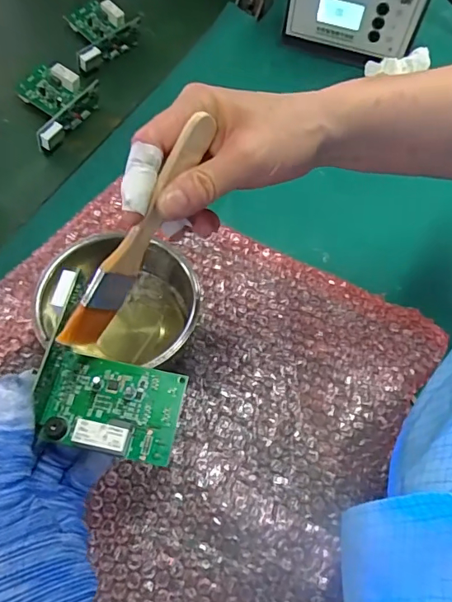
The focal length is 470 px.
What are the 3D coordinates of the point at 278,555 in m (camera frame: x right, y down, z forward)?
(0.038, 0.185, 0.340)

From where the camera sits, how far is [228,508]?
354mm

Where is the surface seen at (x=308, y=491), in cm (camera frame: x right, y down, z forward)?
(6.4, 14.7, 36.1)

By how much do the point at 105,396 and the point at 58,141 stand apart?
0.338 meters

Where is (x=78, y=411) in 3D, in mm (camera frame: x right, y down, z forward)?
(-87, 65, 278)

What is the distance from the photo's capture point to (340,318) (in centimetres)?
42.5

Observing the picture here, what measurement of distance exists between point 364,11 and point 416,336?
0.402 metres

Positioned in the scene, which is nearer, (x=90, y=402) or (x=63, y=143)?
(x=90, y=402)

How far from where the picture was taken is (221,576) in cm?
33.5

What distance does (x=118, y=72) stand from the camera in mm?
597

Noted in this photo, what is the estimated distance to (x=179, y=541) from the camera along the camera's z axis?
0.343 meters

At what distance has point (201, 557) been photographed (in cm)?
33.9

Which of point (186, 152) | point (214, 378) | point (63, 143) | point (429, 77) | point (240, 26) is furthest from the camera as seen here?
point (240, 26)

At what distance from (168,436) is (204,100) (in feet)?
0.618

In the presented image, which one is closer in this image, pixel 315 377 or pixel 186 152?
pixel 186 152

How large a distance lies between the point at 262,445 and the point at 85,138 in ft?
1.264

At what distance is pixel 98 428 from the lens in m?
0.259

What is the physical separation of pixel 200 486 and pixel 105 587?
0.093m

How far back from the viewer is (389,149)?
0.279 meters

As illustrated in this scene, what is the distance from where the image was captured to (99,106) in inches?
22.13

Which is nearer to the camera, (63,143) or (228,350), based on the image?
(228,350)

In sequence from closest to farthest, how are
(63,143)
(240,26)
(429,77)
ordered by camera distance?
(429,77), (63,143), (240,26)
